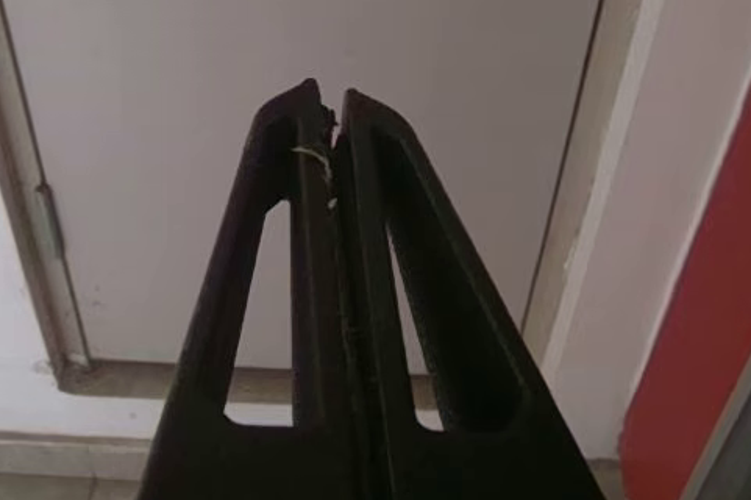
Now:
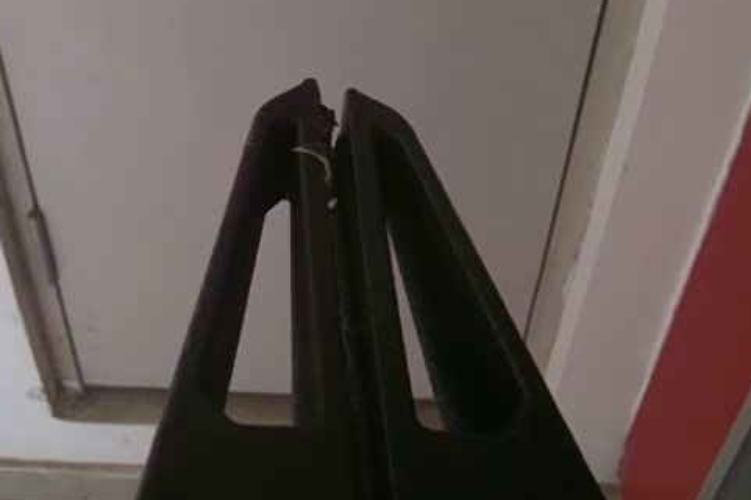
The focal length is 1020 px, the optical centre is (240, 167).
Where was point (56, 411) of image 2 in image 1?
[63, 385]
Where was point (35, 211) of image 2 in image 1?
[42, 185]
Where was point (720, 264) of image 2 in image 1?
[719, 238]
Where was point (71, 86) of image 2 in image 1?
[78, 61]
